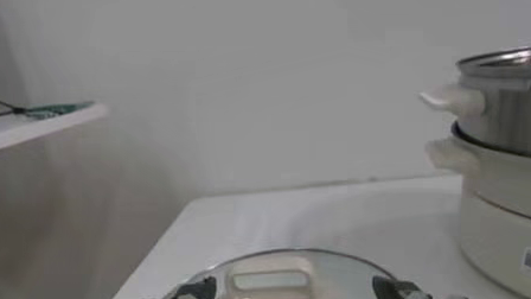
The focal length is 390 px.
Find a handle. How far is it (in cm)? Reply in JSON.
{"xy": [456, 100], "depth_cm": 37.3}
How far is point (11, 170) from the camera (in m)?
0.809
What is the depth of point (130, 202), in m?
0.810
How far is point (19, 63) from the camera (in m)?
0.735
